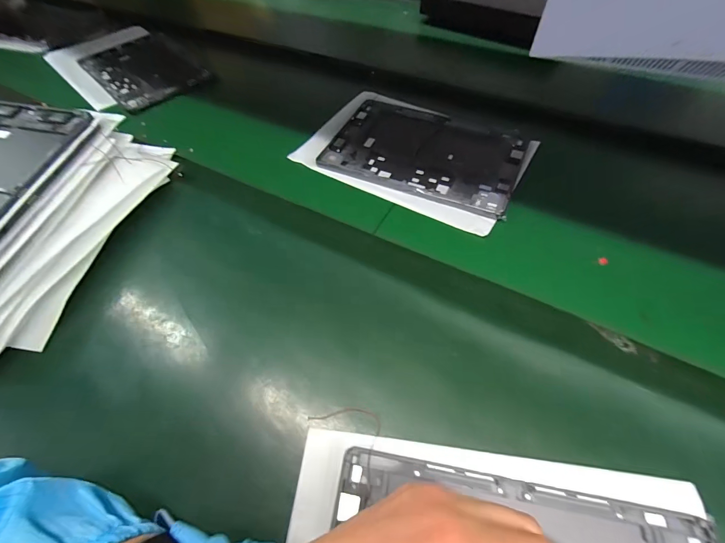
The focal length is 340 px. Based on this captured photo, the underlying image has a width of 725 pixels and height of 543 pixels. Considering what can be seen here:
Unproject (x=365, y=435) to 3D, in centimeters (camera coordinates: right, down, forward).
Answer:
(0.2, 13.3, 27.7)

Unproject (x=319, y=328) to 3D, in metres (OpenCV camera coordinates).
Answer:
(-0.043, 0.057, 0.339)

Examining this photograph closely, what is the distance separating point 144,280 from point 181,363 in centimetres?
11.1

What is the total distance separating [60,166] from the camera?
1.217 ft

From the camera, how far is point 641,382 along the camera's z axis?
0.919ft

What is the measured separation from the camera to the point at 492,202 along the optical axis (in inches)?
16.19

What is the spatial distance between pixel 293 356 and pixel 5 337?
0.27m

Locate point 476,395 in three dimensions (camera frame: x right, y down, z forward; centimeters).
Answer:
(9.6, 10.5, 29.0)

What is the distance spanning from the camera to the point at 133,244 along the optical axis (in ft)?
1.29

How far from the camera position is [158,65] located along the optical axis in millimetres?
651

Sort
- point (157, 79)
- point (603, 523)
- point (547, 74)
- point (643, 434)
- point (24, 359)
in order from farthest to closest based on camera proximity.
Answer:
1. point (547, 74)
2. point (157, 79)
3. point (24, 359)
4. point (643, 434)
5. point (603, 523)

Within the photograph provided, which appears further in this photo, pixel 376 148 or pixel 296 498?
pixel 376 148

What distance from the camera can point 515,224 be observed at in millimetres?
392

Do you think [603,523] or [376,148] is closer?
[603,523]

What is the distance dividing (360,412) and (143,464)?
0.20 m

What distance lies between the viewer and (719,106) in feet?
1.94

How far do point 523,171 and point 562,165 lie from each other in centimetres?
5.8

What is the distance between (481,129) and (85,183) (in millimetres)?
500

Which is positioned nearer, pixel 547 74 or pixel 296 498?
pixel 296 498

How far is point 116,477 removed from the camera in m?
0.29

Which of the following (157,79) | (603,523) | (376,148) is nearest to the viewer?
(603,523)

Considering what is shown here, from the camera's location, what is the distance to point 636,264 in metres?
0.36

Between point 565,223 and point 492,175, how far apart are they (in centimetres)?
10.5
